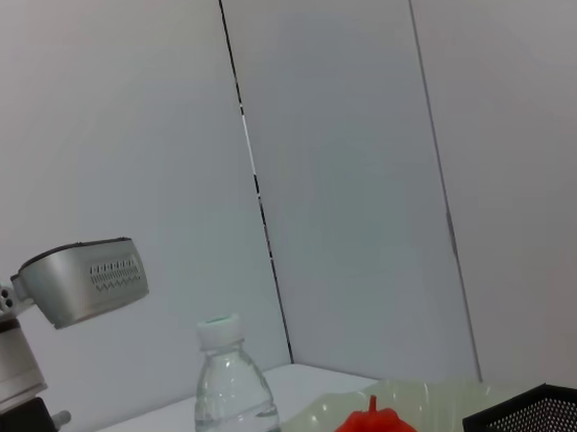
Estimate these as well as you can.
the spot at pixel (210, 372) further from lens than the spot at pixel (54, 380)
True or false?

False

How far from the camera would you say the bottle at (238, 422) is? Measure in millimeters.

431 mm

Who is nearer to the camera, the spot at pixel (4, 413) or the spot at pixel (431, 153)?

The spot at pixel (4, 413)

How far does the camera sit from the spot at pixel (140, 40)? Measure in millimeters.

947 mm

